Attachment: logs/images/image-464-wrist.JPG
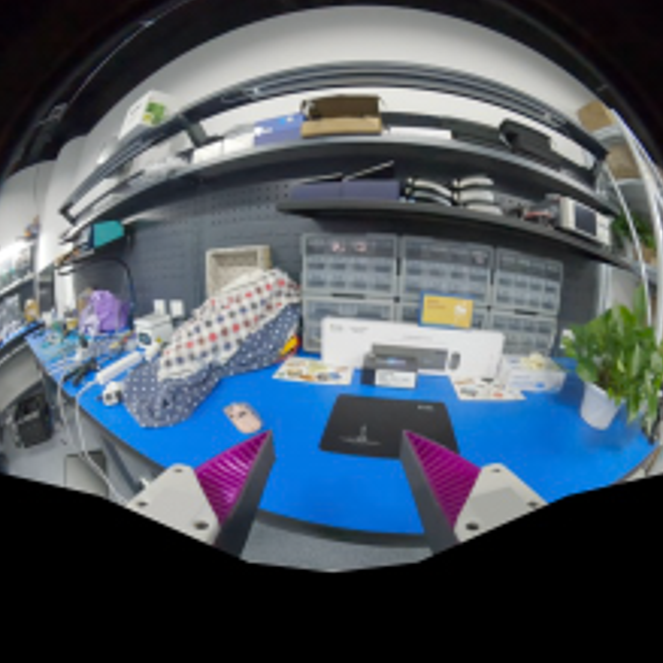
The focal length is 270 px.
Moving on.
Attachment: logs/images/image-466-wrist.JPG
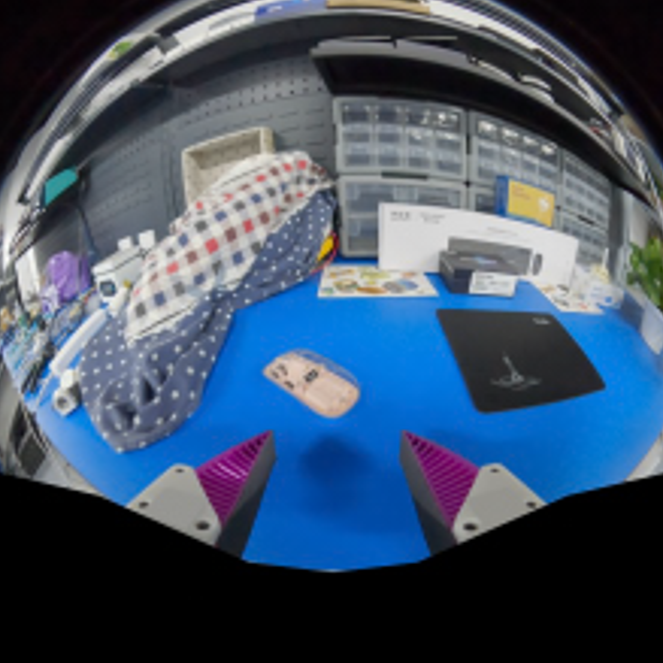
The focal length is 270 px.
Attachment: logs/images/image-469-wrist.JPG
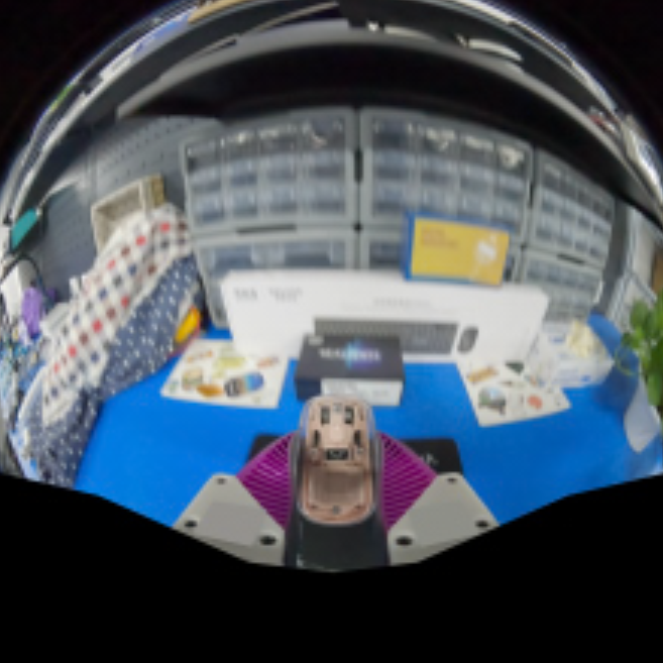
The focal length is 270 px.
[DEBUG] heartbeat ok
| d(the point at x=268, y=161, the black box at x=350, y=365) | 32.2 cm. |
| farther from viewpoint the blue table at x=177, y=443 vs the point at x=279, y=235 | The point at x=279, y=235. |
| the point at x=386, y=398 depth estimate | 34.7 cm. |
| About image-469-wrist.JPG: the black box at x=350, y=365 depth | 35.5 cm. |
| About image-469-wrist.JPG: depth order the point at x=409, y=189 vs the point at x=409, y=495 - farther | The point at x=409, y=189. |
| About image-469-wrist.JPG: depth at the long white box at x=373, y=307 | 37.8 cm. |
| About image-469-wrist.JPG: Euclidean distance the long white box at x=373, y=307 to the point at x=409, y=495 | 30.9 cm. |
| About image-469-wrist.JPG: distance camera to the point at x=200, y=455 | 28.8 cm. |
